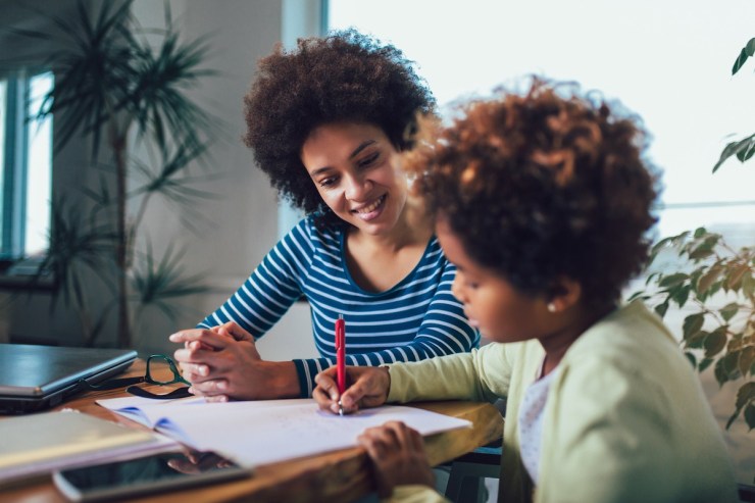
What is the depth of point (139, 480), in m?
0.642
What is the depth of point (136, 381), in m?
1.159
